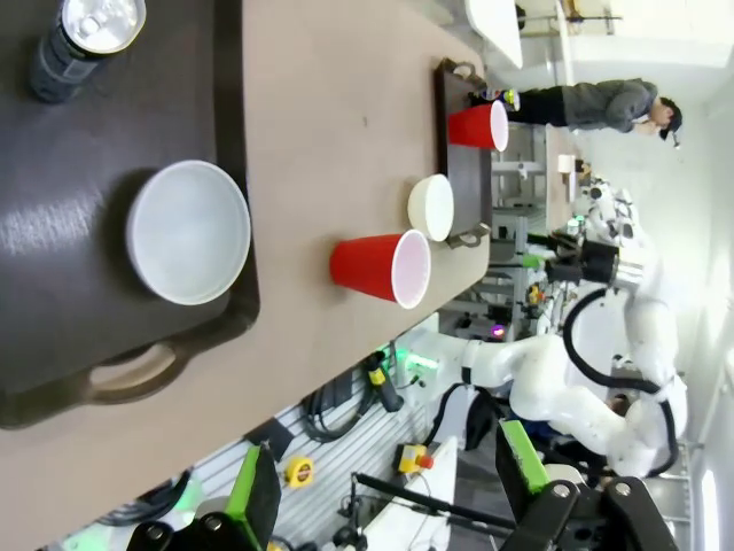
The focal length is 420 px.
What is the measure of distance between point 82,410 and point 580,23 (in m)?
5.207

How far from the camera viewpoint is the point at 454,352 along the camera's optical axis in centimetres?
122.3

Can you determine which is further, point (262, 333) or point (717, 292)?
point (717, 292)

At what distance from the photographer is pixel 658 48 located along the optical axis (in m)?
3.137

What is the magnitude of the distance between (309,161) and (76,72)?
37.5cm

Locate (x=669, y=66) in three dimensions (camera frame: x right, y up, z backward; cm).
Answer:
(337.8, 237.3, -314.6)

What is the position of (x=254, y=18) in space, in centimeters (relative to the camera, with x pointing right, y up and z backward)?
(-12.0, 30.6, -40.3)

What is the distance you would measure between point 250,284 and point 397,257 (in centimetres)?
21.6

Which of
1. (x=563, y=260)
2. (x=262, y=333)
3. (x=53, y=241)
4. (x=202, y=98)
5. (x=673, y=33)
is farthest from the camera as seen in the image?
(x=673, y=33)

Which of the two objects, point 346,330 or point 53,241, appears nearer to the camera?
point 53,241

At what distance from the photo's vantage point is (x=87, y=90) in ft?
0.832

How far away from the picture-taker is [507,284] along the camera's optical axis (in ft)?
13.236

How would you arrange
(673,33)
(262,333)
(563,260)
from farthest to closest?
(673,33), (563,260), (262,333)

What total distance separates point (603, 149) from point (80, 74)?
4.830 meters

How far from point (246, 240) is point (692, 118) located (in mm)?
5048

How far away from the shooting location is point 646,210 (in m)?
3.816

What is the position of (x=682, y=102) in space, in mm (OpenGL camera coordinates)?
(3545, 1983, -3226)

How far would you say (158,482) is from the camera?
376 millimetres

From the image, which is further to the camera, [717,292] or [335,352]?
[717,292]

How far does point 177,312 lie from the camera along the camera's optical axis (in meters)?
0.374

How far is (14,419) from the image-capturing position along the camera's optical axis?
0.226m

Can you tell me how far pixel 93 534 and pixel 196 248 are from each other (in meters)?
0.394

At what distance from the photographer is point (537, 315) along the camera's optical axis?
3.908m
